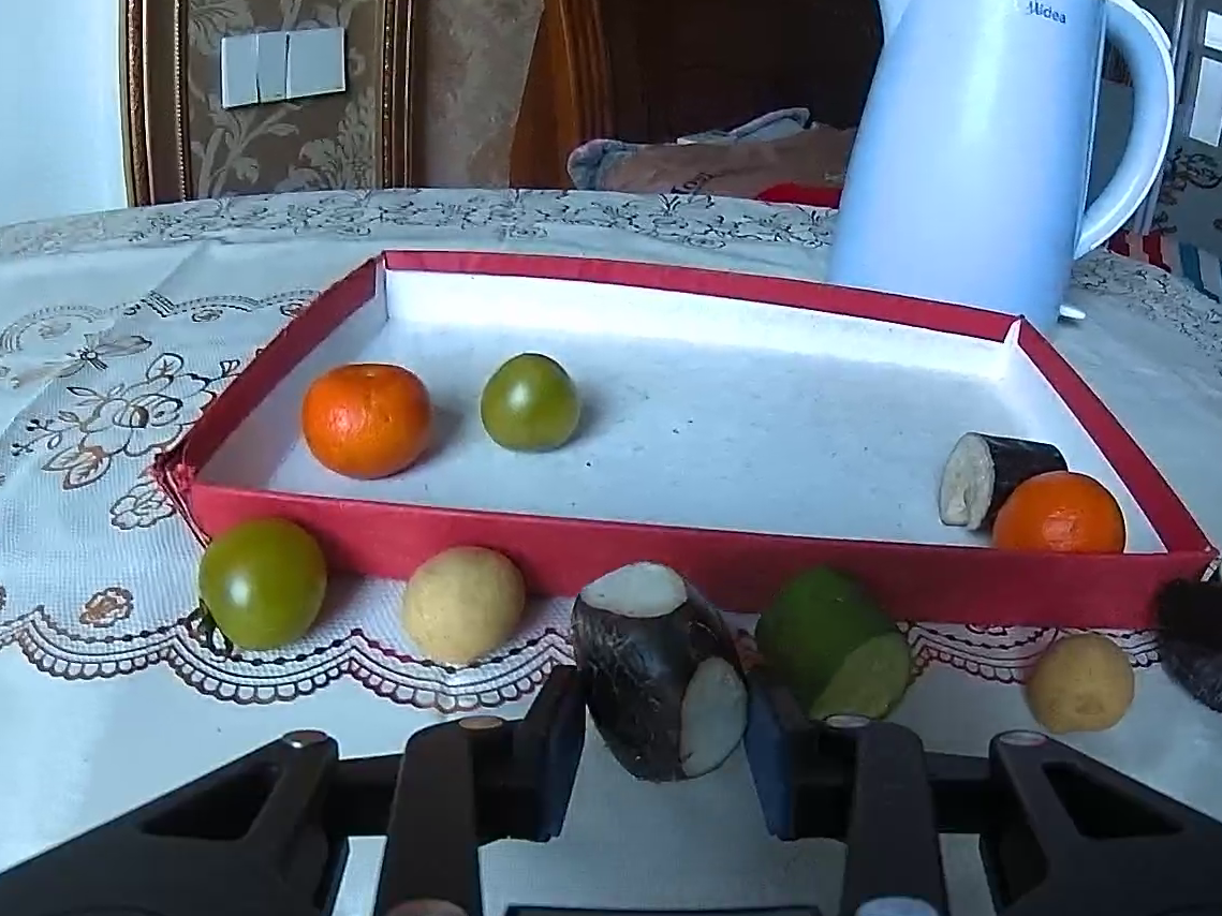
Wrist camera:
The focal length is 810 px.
Which one is more distant from the lens: the white electric kettle at 982,133 or the dark chunk at 994,476?
The white electric kettle
Before I do anything, I need to know how wide the green tomato at 529,403 is.
Approx. 1.3 in
